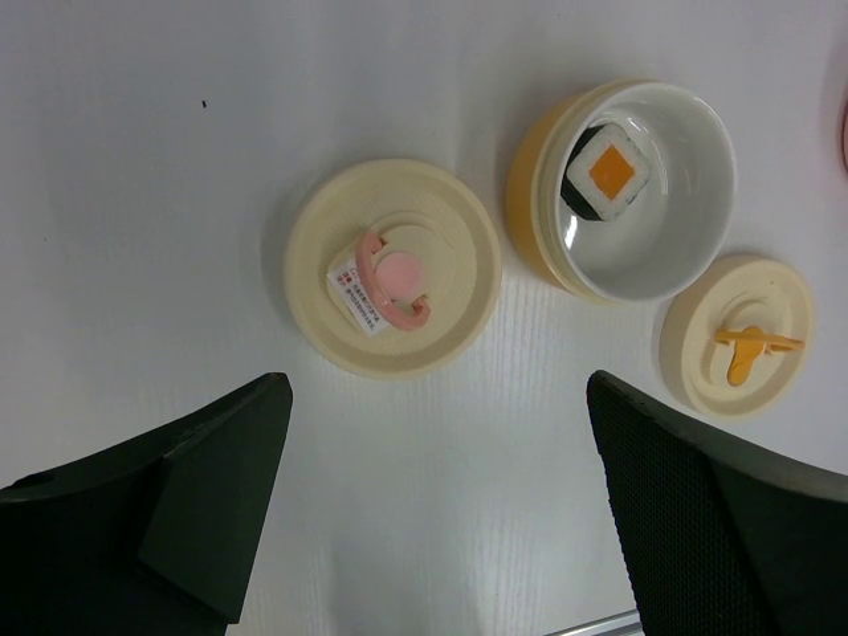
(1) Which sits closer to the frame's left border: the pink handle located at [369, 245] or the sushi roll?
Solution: the pink handle
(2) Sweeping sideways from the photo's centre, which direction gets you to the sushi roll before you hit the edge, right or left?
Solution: right
